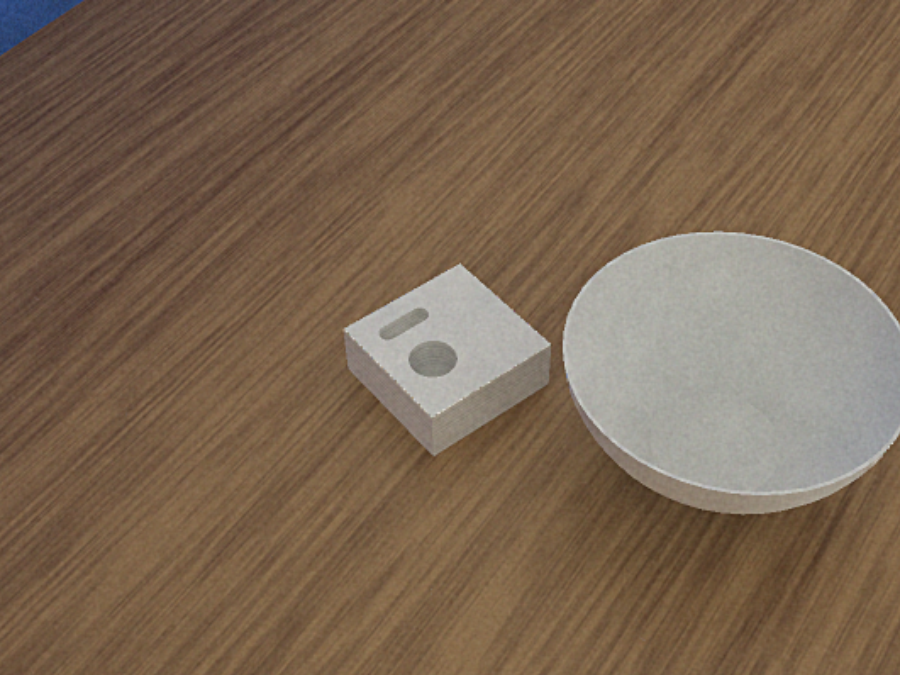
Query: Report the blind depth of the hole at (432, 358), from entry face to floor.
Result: about 0.8 inches
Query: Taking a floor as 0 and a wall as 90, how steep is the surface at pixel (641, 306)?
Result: about 58°
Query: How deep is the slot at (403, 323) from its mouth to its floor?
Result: about 0.4 inches
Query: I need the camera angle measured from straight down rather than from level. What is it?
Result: about 42°
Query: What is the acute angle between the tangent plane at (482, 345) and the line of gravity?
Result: about 90°
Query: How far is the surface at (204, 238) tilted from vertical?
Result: about 90°
